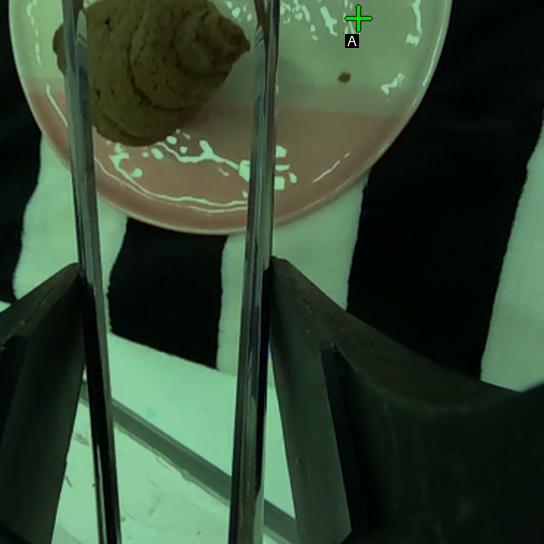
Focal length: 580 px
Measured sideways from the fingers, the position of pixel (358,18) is 7.2cm to the right.
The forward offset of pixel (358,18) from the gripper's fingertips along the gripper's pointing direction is 12.9cm.
